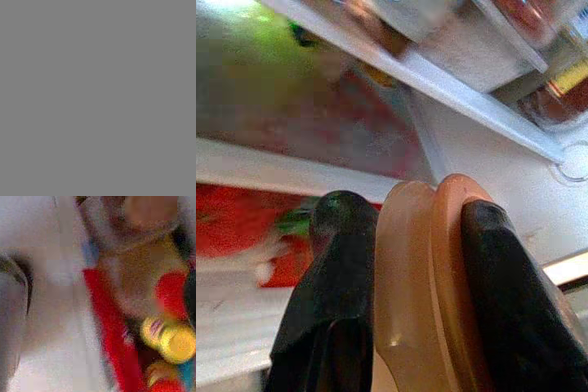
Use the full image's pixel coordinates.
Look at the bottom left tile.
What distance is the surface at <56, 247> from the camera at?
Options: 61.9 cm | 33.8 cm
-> 61.9 cm
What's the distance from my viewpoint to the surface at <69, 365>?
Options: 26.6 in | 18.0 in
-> 26.6 in
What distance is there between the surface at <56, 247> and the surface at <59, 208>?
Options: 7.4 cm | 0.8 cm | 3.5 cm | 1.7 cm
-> 7.4 cm
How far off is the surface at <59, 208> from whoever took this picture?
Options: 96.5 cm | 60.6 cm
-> 60.6 cm
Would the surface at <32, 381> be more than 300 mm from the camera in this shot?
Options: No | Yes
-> Yes
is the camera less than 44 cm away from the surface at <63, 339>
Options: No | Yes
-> No
